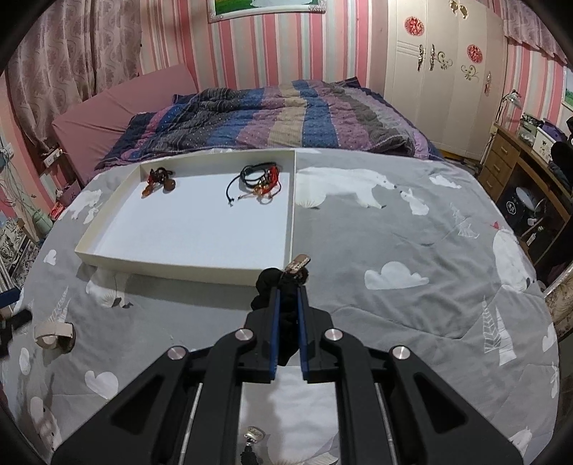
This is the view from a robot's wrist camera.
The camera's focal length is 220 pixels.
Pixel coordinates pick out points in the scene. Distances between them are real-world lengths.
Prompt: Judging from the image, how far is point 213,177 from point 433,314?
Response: 386 millimetres

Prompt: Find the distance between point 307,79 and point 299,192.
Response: 2507 millimetres

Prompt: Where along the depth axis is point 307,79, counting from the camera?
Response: 2110 millimetres

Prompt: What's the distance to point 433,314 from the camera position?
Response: 187 millimetres

